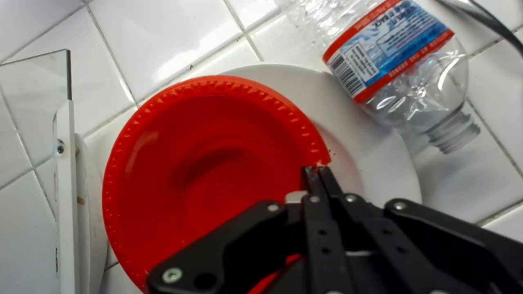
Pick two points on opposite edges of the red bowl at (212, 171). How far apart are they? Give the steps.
Actual size ≈ 14.1 cm
Edge pixels: (105, 222), (290, 101)
Size in pixels = √((290 - 105)² + (222 - 101)²) = 221 px
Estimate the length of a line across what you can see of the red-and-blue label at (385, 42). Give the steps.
Actual size ≈ 4.0 cm
Edge pixels: (365, 15), (406, 70)
Size in pixels = √((406 - 365)² + (70 - 15)²) = 69 px
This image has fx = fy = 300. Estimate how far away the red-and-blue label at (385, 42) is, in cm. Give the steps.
Distance from the camera = focal length · actual size / size in pixels = 300 · 4.0 / 69 = 17.4 cm
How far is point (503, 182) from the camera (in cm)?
20.6
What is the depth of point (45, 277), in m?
0.256
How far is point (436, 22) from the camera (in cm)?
17.2
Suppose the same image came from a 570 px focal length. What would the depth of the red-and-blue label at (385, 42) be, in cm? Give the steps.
Distance from the camera = focal length · actual size / size in pixels = 570 · 4.0 / 69 = 33.0 cm
